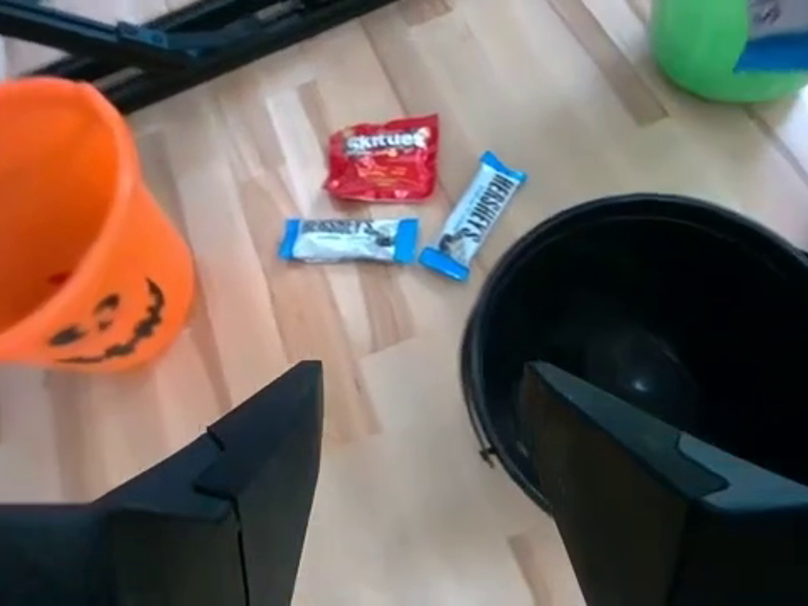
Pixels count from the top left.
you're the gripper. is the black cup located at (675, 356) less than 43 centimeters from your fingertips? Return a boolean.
true

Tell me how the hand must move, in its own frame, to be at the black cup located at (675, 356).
right by 15.8 centimeters, down by 8.7 centimeters and forward by 19.2 centimeters

